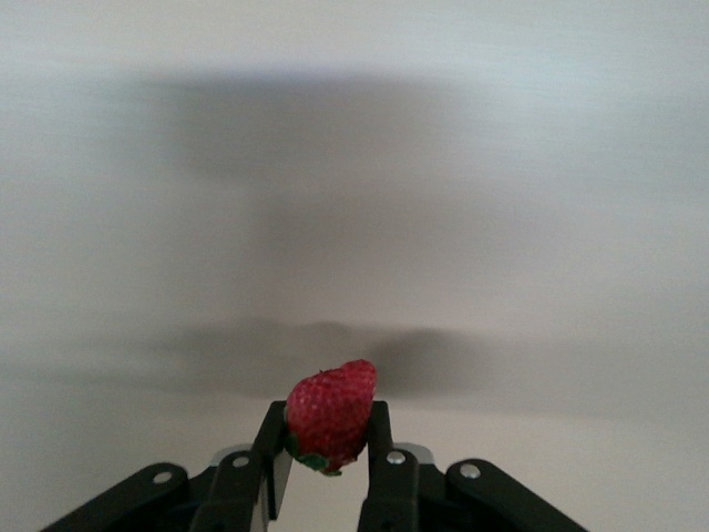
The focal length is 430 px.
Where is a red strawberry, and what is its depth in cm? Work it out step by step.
Location: (328, 405)
Opposite edges: (317, 470), (335, 369)
Size in pixels = sqrt((335 - 317)^2 + (470 - 369)^2) = 103 px
Real size ≈ 3.1 cm
Depth = focal length * real size / size in pixels = 430 * 3.1 / 103 = 12.9 cm
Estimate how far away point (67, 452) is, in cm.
21.5
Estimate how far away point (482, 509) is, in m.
0.096
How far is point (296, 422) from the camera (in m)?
0.133
